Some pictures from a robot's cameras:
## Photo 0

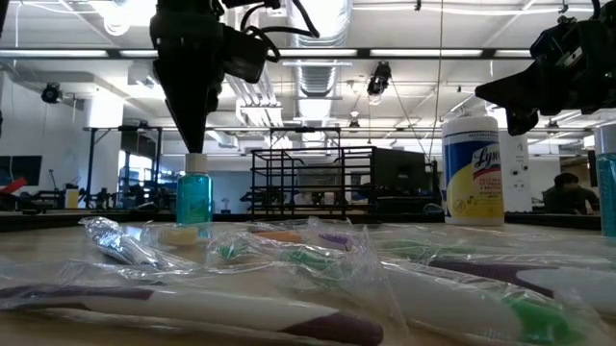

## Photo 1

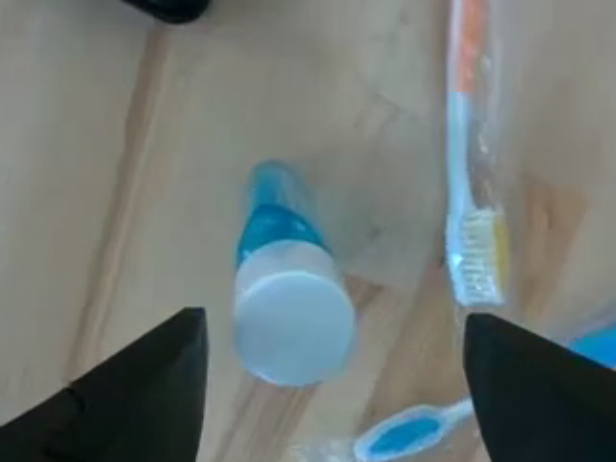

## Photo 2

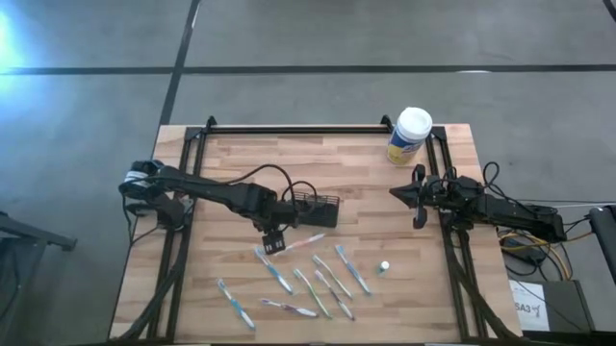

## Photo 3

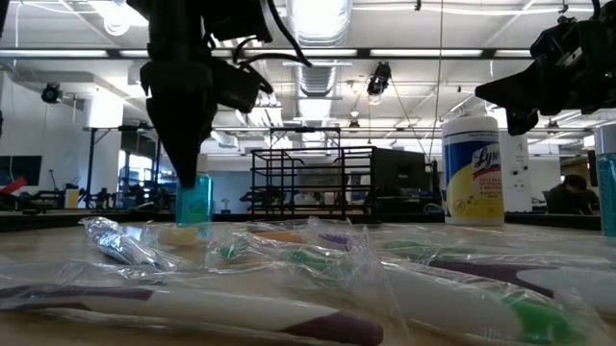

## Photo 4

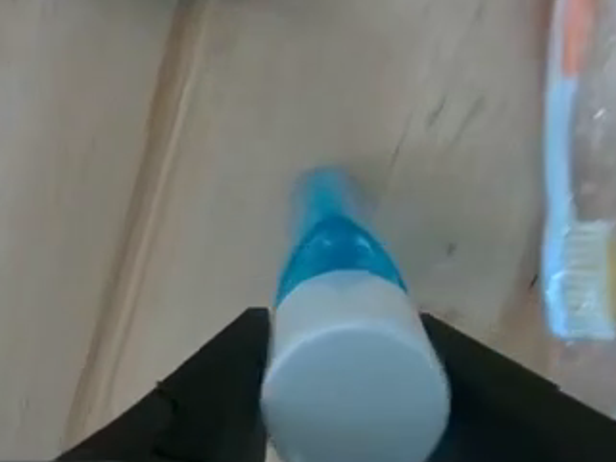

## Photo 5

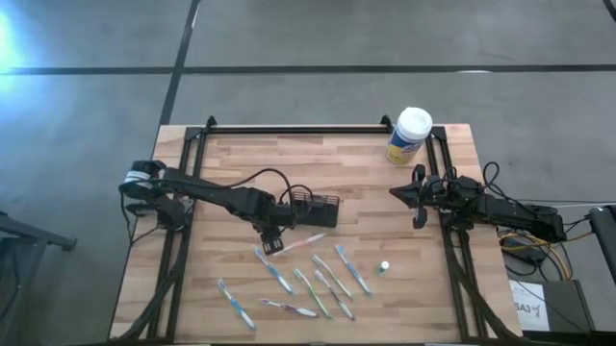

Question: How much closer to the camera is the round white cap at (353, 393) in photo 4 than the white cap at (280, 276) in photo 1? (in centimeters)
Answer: 3.1 cm.

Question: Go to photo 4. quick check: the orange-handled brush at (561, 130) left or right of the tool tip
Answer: Right.

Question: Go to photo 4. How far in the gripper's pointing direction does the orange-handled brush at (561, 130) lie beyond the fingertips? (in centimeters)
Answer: 5.0 cm.

